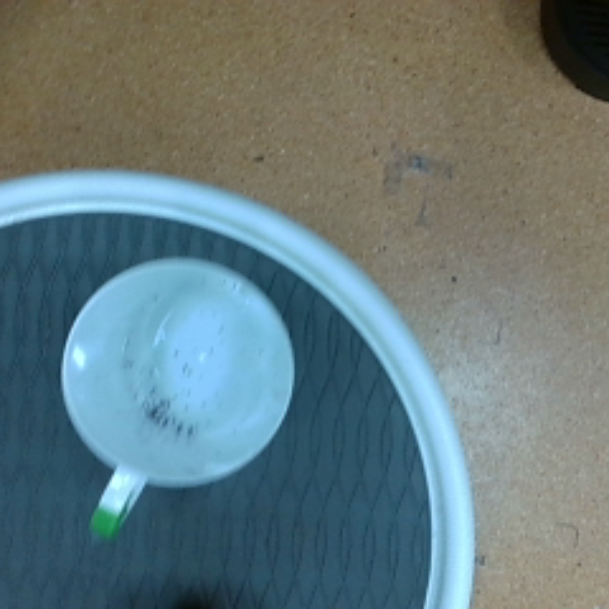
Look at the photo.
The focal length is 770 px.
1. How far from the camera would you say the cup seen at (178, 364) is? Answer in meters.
0.312 meters.
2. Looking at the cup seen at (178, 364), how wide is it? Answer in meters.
0.072 meters.
